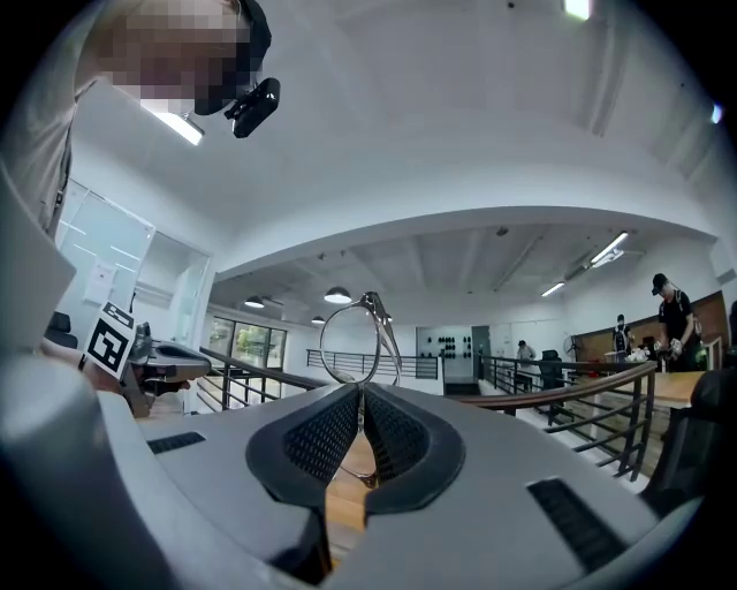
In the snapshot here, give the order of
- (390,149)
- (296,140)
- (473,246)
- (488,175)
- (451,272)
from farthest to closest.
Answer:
(451,272) > (473,246) > (296,140) > (390,149) > (488,175)

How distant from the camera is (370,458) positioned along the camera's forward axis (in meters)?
0.61

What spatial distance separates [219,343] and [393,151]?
22.683 ft

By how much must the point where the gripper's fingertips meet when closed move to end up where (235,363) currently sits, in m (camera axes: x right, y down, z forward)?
(-1.404, 0.681, 1.466)

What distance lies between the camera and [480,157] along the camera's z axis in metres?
1.10

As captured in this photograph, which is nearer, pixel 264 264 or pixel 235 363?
pixel 235 363

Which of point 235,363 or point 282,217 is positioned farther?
point 282,217

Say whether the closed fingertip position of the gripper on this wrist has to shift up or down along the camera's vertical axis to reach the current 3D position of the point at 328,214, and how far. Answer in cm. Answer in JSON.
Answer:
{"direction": "up", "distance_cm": 81.5}

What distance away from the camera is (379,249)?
13.779ft

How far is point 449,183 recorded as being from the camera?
1140 millimetres

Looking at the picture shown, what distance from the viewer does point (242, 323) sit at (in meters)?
5.61

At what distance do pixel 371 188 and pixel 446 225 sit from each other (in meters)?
0.75

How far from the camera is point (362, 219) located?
134.3cm

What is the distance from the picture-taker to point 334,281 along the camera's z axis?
5.89m

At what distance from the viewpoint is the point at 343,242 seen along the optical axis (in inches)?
59.30

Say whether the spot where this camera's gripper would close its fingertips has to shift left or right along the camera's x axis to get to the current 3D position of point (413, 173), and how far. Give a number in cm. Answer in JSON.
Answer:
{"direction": "right", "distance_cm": 43.0}

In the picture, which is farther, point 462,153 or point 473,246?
point 473,246

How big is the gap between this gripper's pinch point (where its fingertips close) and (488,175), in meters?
1.67

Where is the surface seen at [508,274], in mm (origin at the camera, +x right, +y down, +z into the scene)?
(4239, -631, 4302)

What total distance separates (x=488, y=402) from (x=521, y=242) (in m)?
4.22

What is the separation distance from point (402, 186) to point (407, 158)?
1.363 feet

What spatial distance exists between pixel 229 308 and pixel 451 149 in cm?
618.2

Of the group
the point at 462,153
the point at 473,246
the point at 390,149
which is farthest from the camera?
the point at 473,246

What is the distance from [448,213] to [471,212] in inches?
6.48

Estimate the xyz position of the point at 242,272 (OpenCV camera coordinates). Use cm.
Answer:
(-175.7, -33.8, 218.7)

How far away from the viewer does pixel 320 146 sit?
6.188 ft

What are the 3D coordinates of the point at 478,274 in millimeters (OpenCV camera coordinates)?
(3537, -665, 4876)
